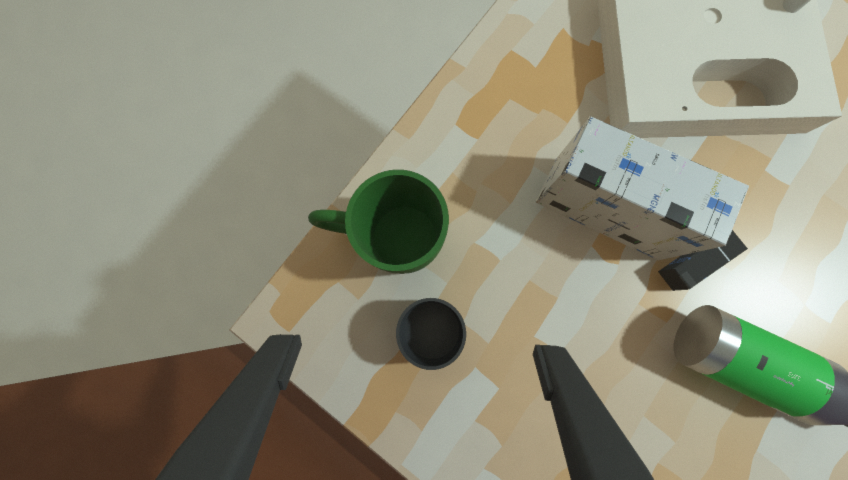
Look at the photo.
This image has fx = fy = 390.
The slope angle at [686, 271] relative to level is 0°.
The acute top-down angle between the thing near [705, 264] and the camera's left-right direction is 33°.
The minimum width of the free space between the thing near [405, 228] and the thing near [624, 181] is 8.9 centimeters.
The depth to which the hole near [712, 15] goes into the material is 0.3 centimeters.
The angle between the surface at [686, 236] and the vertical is 0°.
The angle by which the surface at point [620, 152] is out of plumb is 90°.
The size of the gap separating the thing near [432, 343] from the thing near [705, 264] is 18.5 centimeters.
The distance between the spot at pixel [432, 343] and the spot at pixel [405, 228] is 10.7 centimeters.
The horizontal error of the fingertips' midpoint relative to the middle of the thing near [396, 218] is 7.9 centimeters.
